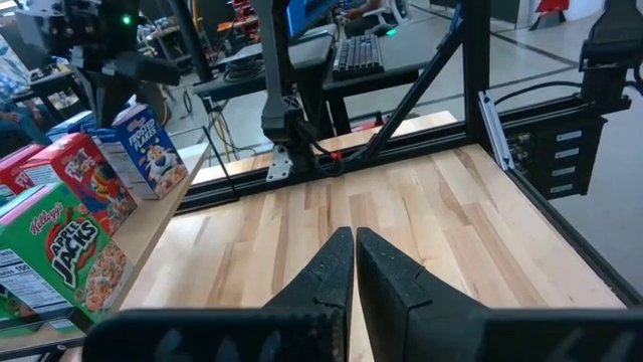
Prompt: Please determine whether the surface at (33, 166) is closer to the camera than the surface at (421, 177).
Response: Yes

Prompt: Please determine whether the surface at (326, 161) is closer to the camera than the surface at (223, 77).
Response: Yes

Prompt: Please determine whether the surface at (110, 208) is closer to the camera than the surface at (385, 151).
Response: Yes

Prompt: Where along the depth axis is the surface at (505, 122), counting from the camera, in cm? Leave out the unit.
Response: 65.9

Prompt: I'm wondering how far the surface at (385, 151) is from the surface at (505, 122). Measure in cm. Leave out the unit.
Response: 25.0

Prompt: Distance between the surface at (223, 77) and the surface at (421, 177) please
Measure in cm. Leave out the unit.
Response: 77.6

